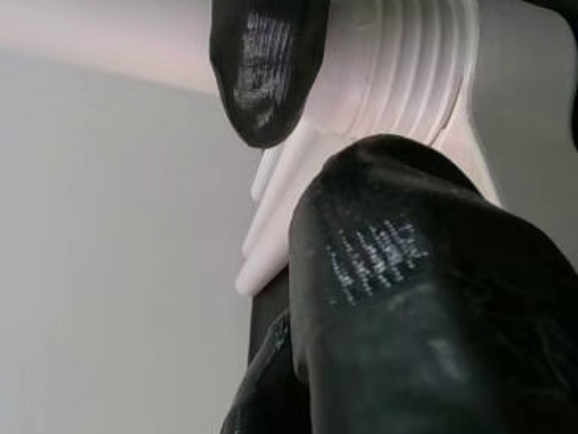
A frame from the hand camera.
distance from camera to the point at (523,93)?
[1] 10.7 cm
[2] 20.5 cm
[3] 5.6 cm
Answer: 2
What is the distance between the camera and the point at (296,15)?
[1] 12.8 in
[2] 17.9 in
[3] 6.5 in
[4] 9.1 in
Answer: 3
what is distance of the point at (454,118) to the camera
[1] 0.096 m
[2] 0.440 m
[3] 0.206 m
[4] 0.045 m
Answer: 3
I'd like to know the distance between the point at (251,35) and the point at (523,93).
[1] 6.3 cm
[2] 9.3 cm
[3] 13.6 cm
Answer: 2
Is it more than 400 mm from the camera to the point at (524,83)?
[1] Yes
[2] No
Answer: 2
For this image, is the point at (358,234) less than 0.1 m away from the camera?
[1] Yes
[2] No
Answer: 1
